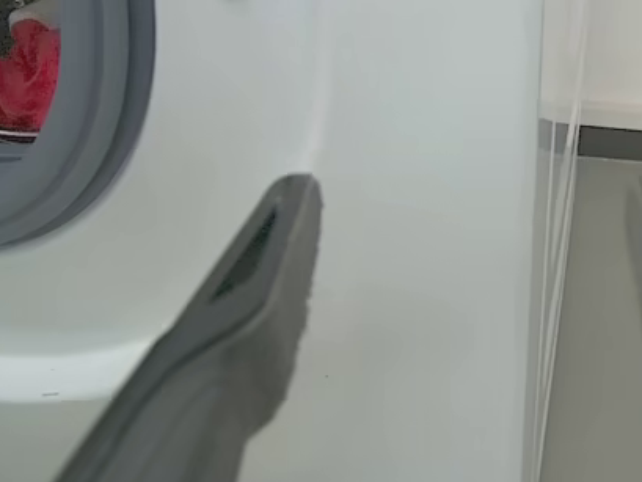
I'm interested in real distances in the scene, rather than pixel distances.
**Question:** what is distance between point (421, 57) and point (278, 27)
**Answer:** 55 mm

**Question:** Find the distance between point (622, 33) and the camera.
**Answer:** 796 mm

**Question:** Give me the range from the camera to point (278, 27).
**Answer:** 250 mm

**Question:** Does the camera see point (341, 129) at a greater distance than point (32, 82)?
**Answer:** nope

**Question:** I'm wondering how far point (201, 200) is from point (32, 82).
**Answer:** 215 mm

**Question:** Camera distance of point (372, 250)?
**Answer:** 277 mm

